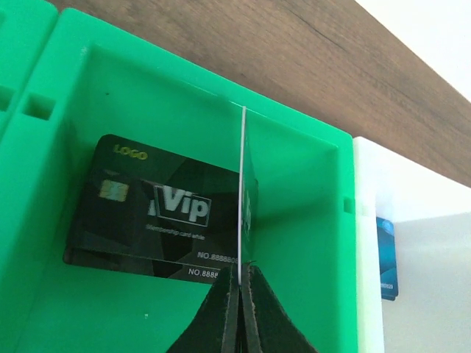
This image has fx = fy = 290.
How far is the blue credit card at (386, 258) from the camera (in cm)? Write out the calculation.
Real size ≈ 5.7 cm
Endpoints: (384, 219), (390, 300)
Size in pixels = sqrt((390 - 384)^2 + (300 - 219)^2) = 81 px
Distance = focal length * real size / size in pixels = 290 * 5.7 / 81 = 20.4 cm
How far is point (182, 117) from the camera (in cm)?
11.7
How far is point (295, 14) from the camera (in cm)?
26.9
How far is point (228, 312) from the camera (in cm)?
6.4
